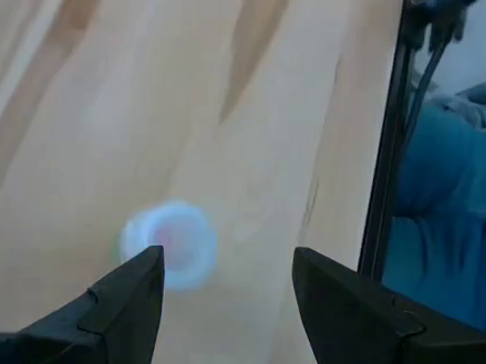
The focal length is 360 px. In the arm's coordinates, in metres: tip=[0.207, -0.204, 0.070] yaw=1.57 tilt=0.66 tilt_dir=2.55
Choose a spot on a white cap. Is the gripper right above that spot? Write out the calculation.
White cap: at (172, 226)
Where the gripper would land: (158, 267)
Error right in the picture ≈ 0.007 m
Error up in the picture ≈ 0.021 m
Picture right, in the arm's axes = (cos(yaw), sin(yaw)) = (cos(1.57), sin(1.57)) = (0.001, 1.000)
Picture up, in the arm's axes = (-sin(yaw), cos(yaw)) = (-1.000, 0.001)
Move = error right · picture right + error up · picture up = 0.007 · (0.001, 1.000) + 0.021 · (-1.000, 0.001) = (-0.021, 0.007) m
Target = tip + move = (0.207, -0.204) + (-0.021, 0.007) = (0.186, -0.197) m
Length of the move = √((-0.021)² + 0.007²) = 0.022 m
Lined up (within 0.02 m)? 0.022 ≥ 0.02, so no
